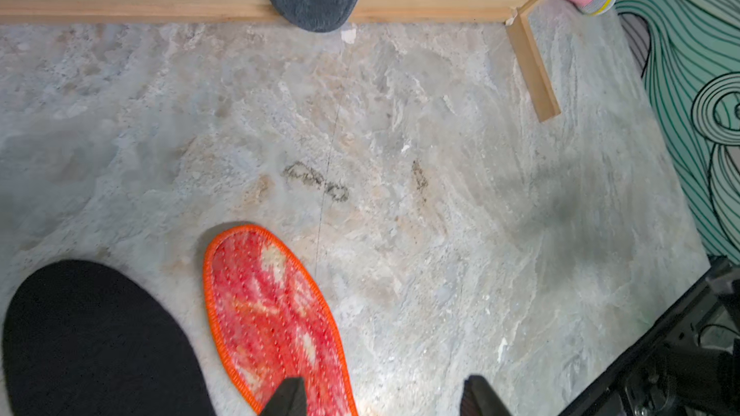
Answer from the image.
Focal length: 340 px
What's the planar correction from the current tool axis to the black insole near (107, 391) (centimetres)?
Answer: Aligning the claw with the black insole near (107, 391) in the gripper's frame takes 15.2 cm left and 8.8 cm down.
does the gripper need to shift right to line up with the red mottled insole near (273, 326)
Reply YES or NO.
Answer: NO
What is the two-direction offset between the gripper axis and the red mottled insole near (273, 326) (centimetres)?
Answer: The gripper should go 7.4 cm left and 9.2 cm down.
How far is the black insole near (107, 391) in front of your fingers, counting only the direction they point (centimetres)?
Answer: 6.2 cm more.
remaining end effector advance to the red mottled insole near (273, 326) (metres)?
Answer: Approximately 0.111 m.
